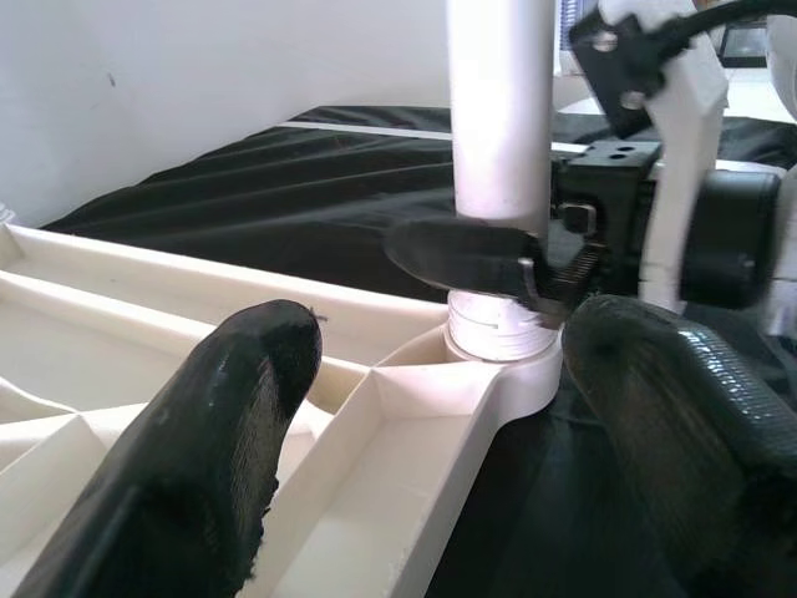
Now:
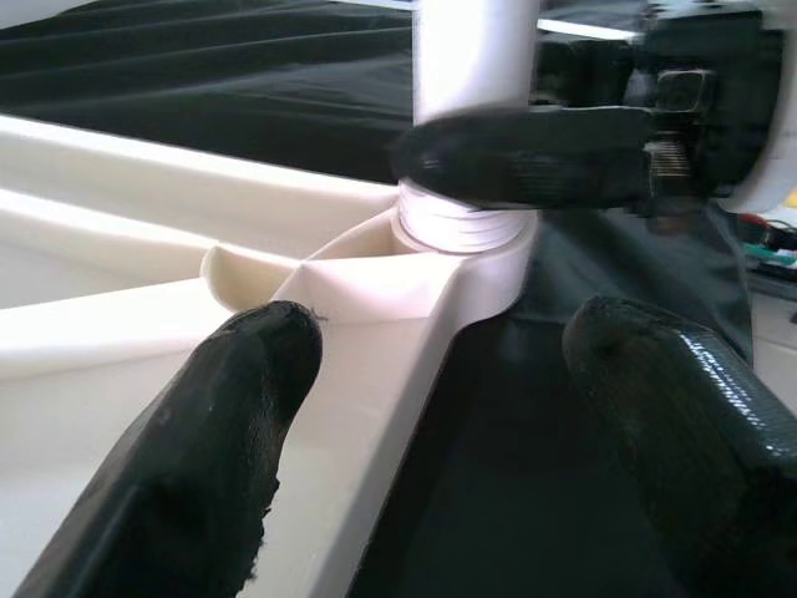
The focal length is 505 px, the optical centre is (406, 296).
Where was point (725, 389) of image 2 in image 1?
on the gripper
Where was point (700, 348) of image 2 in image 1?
on the gripper
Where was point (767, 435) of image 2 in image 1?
on the gripper
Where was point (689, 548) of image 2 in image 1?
on the gripper
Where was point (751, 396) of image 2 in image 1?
on the gripper
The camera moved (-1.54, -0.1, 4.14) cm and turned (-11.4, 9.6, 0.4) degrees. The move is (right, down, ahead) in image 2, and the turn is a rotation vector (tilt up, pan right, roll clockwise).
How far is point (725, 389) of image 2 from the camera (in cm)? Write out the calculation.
Match in image 1: it moves with the camera, so can't triangulate
Depth ≈ 6.3 cm
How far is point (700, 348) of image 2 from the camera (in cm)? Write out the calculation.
Match in image 1: it moves with the camera, so can't triangulate
Depth ≈ 6.9 cm
